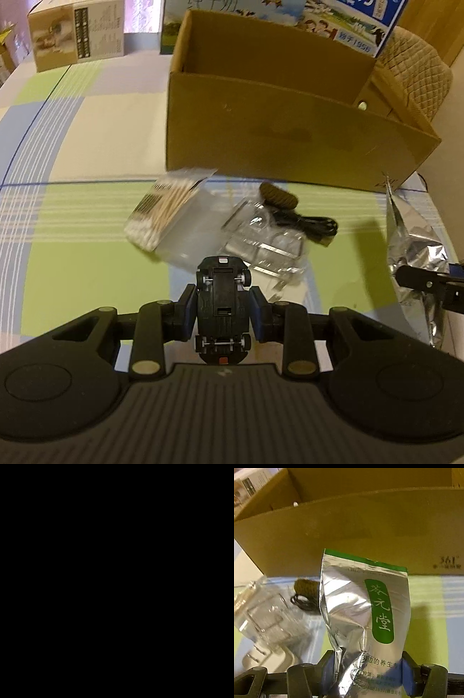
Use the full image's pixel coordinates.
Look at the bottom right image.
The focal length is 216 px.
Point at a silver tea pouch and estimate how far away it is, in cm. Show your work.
Pixel: (364, 612)
Endpoints: (327, 632), (407, 632)
Apparent size = 407 - 327 = 80 px
Actual size ≈ 5.0 cm
Depth = focal length * actual size / apparent size = 216 * 5.0 / 80 = 13.5 cm
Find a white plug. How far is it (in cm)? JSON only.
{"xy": [266, 658], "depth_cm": 22.6}
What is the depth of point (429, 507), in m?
0.191
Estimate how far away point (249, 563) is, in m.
0.402
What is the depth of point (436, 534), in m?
0.217
